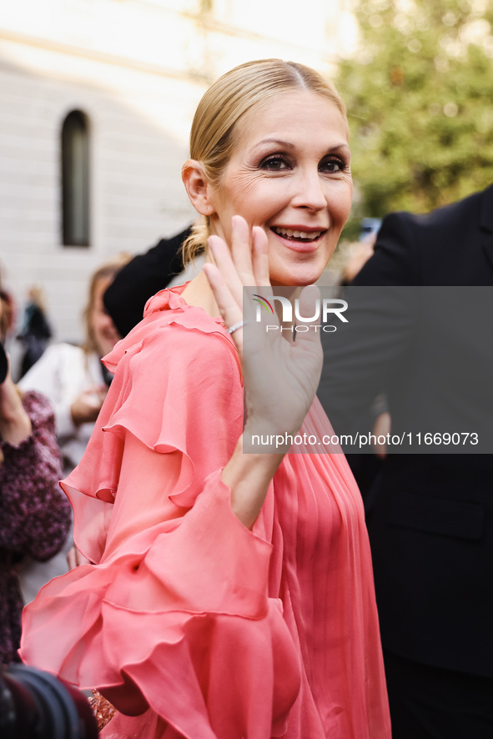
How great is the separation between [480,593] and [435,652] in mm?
204

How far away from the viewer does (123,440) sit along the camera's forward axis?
4.84 ft

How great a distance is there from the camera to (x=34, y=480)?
267cm

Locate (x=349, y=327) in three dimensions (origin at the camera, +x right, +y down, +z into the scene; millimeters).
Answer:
(307, -125, 2346)

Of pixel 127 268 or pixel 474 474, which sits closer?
pixel 474 474

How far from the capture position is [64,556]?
3262mm

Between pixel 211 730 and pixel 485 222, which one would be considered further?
pixel 485 222

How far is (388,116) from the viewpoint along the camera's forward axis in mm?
17016

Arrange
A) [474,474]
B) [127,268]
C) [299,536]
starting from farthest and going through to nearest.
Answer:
[127,268]
[474,474]
[299,536]

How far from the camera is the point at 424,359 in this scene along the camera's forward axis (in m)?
2.32

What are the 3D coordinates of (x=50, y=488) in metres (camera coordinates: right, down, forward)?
(-0.67, 0.40, 2.69)

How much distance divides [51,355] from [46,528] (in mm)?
1815

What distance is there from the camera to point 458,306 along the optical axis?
2277 millimetres

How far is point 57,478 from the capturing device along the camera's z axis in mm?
2748

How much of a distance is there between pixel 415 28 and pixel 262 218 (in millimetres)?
17421

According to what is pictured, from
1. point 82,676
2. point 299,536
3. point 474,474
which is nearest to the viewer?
point 82,676

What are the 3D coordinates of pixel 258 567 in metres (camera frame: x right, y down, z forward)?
(0.02, 0.31, 1.23)

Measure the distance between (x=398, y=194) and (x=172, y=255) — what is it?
50.8ft

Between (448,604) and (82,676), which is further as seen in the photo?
(448,604)

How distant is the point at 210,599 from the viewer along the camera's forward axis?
1219 mm

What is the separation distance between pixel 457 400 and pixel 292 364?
1.02 metres

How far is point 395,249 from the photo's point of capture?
2.40 metres

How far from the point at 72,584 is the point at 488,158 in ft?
57.2
